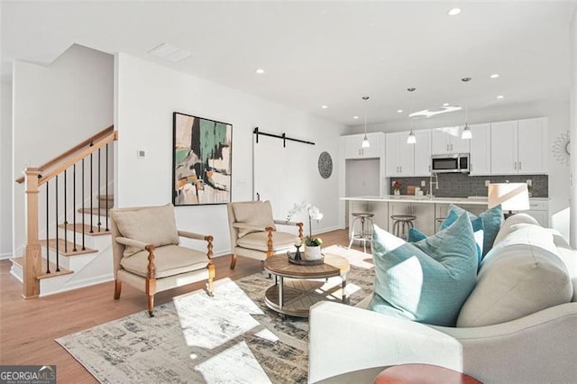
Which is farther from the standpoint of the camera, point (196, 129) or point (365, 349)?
point (196, 129)

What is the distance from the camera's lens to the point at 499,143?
20.8 feet

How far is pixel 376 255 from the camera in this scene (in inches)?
50.2

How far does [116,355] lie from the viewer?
2.09m

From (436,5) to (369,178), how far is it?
5825mm

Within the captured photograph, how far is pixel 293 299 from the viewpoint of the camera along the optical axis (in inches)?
114

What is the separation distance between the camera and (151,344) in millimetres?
2230

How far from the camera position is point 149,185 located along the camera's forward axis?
13.6 feet

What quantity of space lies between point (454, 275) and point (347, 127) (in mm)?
7779

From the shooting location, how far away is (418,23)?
10.3ft

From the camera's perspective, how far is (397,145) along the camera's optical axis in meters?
7.56

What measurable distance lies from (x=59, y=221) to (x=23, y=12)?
111 inches

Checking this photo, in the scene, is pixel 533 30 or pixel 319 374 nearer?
pixel 319 374

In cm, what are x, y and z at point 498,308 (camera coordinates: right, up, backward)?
(73, -41, -106)

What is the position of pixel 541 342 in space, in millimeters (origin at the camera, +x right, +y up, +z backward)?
(756, -449, -911)

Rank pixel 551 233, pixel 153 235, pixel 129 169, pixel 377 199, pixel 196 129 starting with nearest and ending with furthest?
pixel 551 233 → pixel 153 235 → pixel 129 169 → pixel 196 129 → pixel 377 199

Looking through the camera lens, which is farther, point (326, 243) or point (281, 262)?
point (326, 243)

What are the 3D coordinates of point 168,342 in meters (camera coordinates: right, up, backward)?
(-0.90, -1.12, -2.27)

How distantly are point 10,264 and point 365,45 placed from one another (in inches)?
225

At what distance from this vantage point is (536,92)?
218 inches

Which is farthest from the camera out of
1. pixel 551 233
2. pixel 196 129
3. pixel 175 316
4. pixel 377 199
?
pixel 377 199

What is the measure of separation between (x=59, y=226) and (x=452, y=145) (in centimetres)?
753

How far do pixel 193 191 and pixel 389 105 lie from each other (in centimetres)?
433
